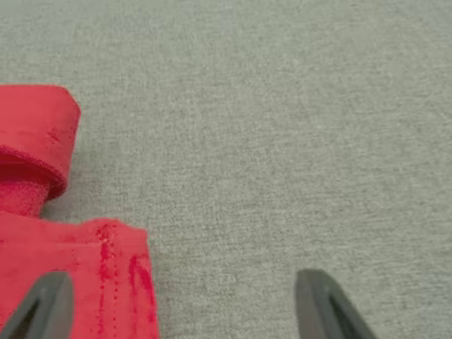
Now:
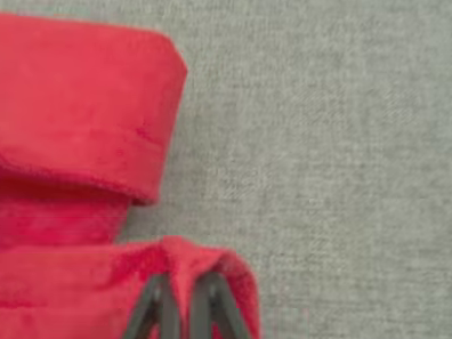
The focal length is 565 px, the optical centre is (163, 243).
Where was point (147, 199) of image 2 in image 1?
[62, 183]
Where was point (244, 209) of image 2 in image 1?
[129, 197]
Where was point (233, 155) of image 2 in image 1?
[118, 169]
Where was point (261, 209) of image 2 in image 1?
[140, 196]
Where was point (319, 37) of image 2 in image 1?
[169, 102]
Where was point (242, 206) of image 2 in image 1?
[127, 195]
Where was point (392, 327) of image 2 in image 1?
[231, 247]
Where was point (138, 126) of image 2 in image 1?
[50, 134]
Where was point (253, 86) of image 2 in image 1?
[129, 131]
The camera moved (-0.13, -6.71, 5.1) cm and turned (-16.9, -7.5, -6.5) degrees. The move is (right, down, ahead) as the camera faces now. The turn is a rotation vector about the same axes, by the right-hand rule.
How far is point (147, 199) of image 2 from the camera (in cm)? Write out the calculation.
In image 1: (62, 183)
Lens distortion: small
With the camera's turn undone = (62, 183) rotated by (16.9, 7.5, 6.5) degrees = (150, -2)
Parallax in y = -2 - 199 = -201 px
Pixels from centre = -2 - 243 = -245 px
Depth = (focal length * move down - pixels from centre * move ahead) / parallax = (565 * (-6.71) - (-245) * 5.1) / (-201) = (-3791.15 - (-1249.5)) / (-201) = -2541.65 / (-201) = 12.6 cm
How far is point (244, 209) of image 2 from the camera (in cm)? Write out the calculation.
In image 1: (129, 197)
Lens distortion: small
With the camera's turn undone = (129, 197) rotated by (16.9, 7.5, 6.5) degrees = (220, 20)
Parallax in y = 20 - 209 = -189 px
Pixels from centre = 20 - 243 = -223 px
Depth = (focal length * move down - pixels from centre * move ahead) / parallax = (565 * (-6.71) - (-223) * 5.1) / (-189) = (-3791.15 - (-1137.3)) / (-189) = -2653.85 / (-189) = 14.0 cm
